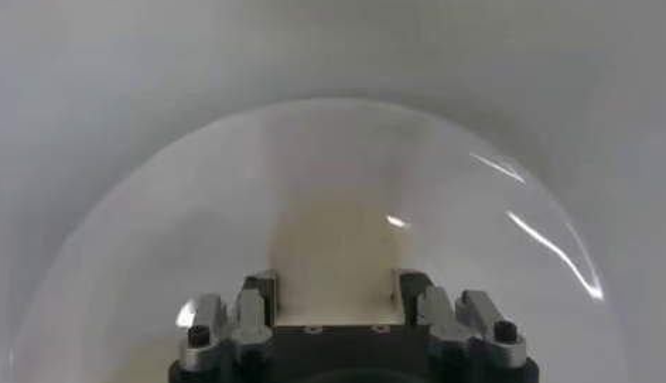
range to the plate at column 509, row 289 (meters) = 0.262
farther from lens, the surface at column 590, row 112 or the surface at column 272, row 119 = surface at column 590, row 112
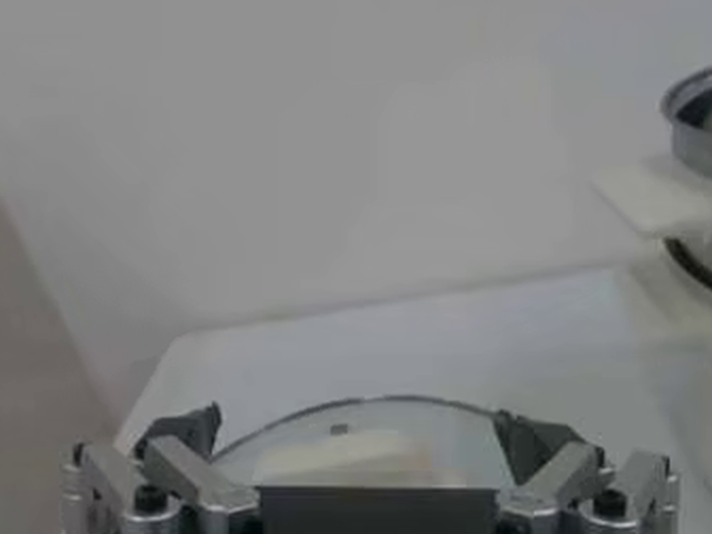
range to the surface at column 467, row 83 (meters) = 0.648
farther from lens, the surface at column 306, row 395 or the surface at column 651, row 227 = surface at column 306, row 395
